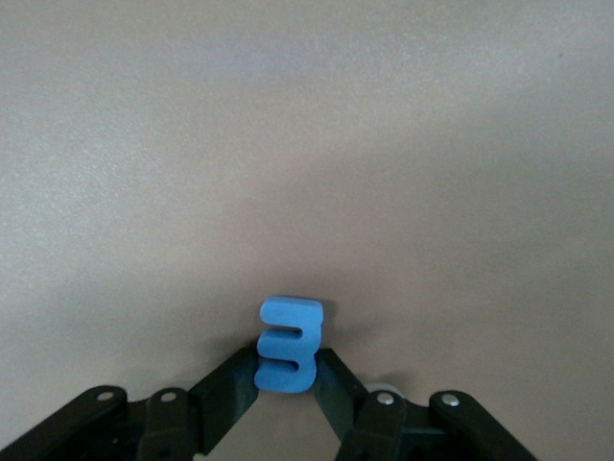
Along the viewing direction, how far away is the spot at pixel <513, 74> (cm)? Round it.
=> The camera is 13 cm from the spot at pixel <513, 74>.
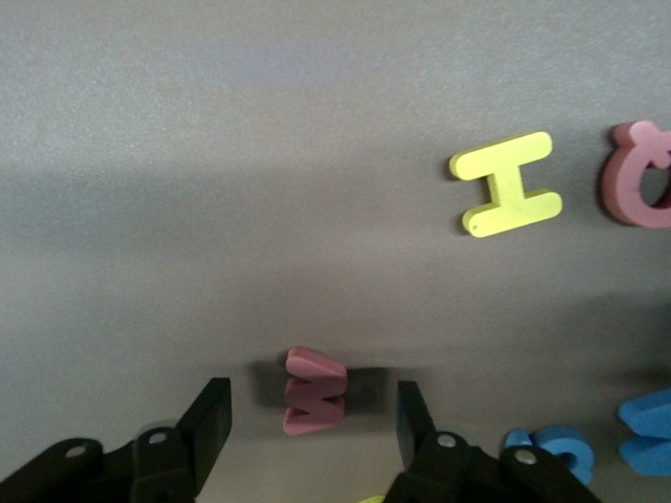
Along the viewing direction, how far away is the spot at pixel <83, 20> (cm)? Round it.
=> The camera is 13 cm from the spot at pixel <83, 20>.
